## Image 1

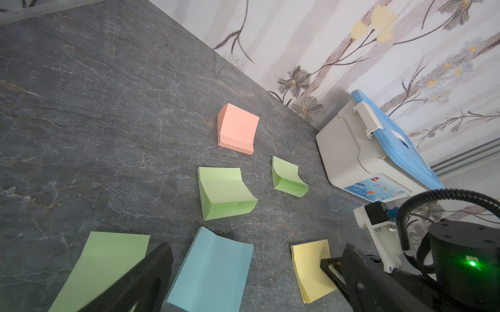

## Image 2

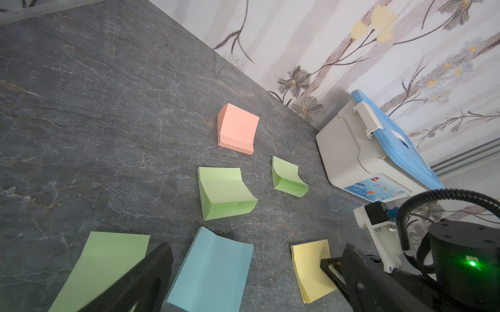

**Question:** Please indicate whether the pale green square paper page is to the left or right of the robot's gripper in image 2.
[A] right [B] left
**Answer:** B

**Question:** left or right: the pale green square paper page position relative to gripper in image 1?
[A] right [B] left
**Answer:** B

